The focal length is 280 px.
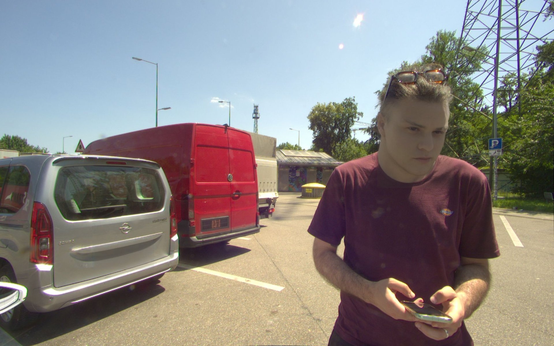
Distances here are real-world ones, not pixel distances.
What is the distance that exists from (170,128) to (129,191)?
1.58m

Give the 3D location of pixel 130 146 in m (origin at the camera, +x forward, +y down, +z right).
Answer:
(6.16, -0.68, -3.19)

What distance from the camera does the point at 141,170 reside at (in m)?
3.65

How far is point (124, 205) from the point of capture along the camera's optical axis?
3.31 meters

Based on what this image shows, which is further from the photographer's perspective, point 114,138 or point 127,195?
point 114,138

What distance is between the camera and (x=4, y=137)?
65121 millimetres

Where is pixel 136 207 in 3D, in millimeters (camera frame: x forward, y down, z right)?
(3558, 350, -1763)

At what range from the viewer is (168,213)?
3.86 m

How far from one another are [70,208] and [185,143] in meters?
2.28

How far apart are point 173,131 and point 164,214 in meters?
2.00

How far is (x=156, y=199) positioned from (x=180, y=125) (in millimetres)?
1783

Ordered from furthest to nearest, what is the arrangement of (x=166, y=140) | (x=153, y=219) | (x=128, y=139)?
(x=128, y=139)
(x=166, y=140)
(x=153, y=219)

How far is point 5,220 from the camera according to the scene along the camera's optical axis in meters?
2.85

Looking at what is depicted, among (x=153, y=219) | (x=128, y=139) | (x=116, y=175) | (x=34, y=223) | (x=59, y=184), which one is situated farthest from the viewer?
(x=128, y=139)

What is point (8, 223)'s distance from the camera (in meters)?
2.84

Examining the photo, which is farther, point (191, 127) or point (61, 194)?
point (191, 127)

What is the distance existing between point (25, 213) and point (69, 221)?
0.35 metres

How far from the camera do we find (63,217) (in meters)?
2.80

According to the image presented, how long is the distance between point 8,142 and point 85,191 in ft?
285

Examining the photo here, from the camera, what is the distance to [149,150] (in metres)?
5.65

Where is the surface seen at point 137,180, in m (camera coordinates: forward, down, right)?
(4.31, 0.03, -2.12)

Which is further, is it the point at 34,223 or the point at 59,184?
the point at 59,184

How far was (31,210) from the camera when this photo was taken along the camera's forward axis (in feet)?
8.73
